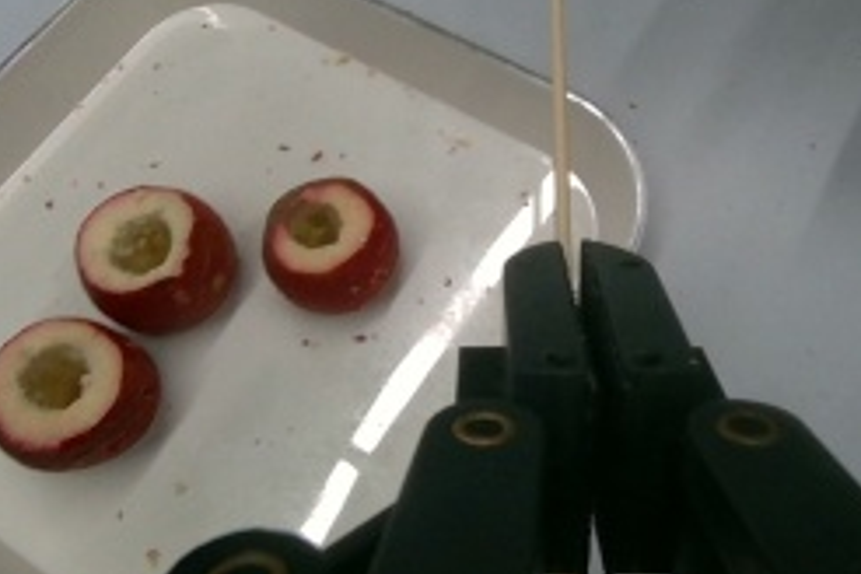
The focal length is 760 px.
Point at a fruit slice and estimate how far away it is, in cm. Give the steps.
Location: (75, 390)
Edges: (70, 320), (70, 467)
Apparent size = 467 − 320 = 147 px
True size ≈ 2.8 cm
Depth = focal length × true size / apparent size = 760 × 2.8 / 147 = 14.5 cm
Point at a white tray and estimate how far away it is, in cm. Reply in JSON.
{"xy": [218, 78], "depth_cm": 19.5}
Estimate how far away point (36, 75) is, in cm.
18.2
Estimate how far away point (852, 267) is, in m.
0.17
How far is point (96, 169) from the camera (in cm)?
18.5
